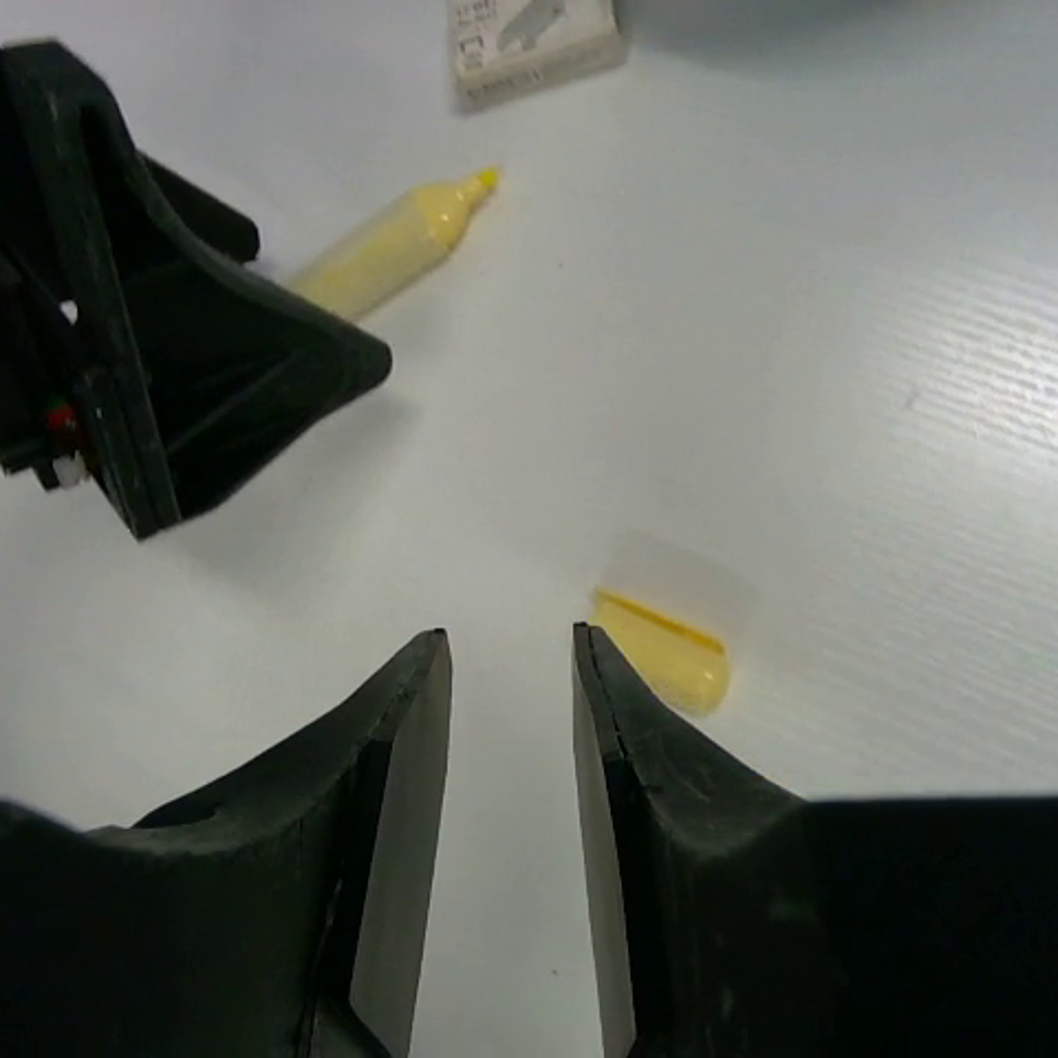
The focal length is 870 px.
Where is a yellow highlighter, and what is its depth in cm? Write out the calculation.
Location: (415, 232)
Endpoints: (382, 212), (424, 272)
Span in the image = sqrt((424 - 382)^2 + (272 - 212)^2) = 73 px
True span: about 2.5 cm
Depth = focal length * true span / span in the image = 870 * 2.5 / 73 = 29.8 cm
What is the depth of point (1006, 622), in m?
0.223
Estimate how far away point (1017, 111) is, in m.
0.230
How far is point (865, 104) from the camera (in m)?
0.243
